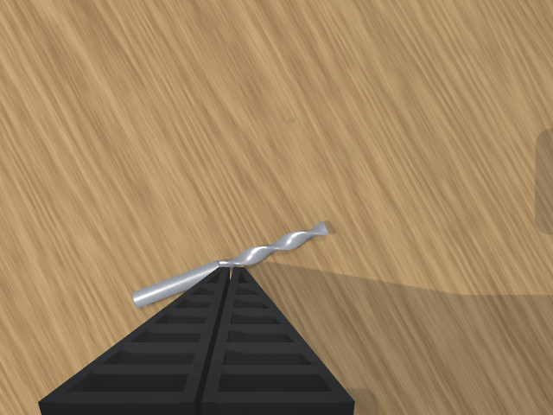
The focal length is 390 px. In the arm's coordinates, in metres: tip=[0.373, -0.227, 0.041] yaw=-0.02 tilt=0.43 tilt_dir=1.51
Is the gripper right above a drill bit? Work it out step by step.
Drill bit: at (241, 259)
Spot straight below the gripper: (233, 278)
Gap right in the picture: about 0.002 m
Gap up in the picture: about 0.006 m
Picture right, in the arm's axes = (cos(yaw), sin(yaw)) = (cos(-0.02), sin(-0.02)) = (1.000, -0.020)
Picture up, in the arm's axes = (-sin(yaw), cos(yaw)) = (0.020, 1.000)
Move = gap right * picture right + gap up * picture up = 0.002 * (1.000, -0.020) + 0.006 * (0.020, 1.000) = (0.002, 0.006) m
Goal = tip + move = (0.373, -0.227) + (0.002, 0.006) = (0.375, -0.221) m
Distance to move = sqrt(0.002^2 + 0.006^2) = 0.006 m
Lined up (within 0.02 m)? 0.006 < 0.02, so yes
